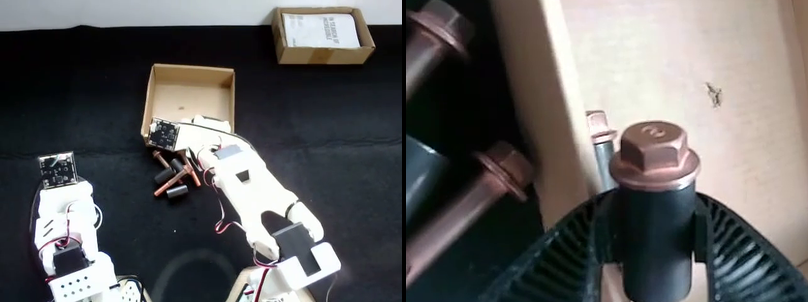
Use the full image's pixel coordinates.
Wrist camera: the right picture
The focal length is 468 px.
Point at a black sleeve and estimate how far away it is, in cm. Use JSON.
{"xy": [655, 241], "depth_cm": 11.5}
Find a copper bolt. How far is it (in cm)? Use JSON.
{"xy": [649, 156], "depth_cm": 10.9}
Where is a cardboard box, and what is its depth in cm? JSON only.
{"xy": [689, 24], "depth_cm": 22.7}
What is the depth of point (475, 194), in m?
0.150
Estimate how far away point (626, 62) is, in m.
0.202
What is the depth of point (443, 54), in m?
0.148
